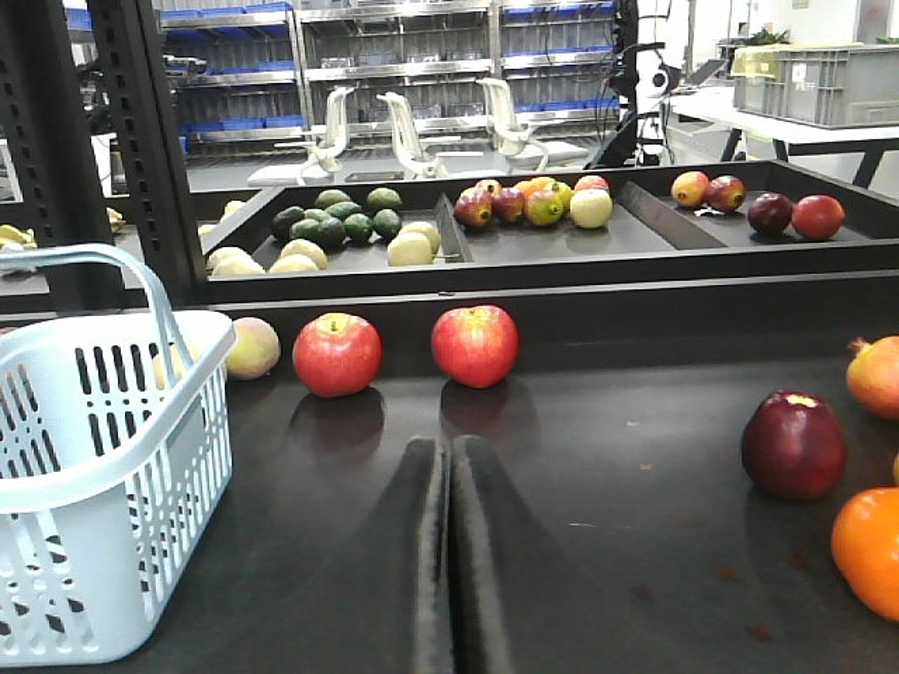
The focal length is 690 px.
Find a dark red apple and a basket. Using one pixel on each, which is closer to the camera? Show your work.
Dark red apple: pixel (794, 444), depth ~ 52.8 cm
Basket: pixel (99, 465), depth ~ 38.3 cm
Compare the depths: 38.3 < 52.8
Closer: basket
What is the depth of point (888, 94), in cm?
194.1
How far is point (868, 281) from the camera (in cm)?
85.1
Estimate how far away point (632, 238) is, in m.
1.322
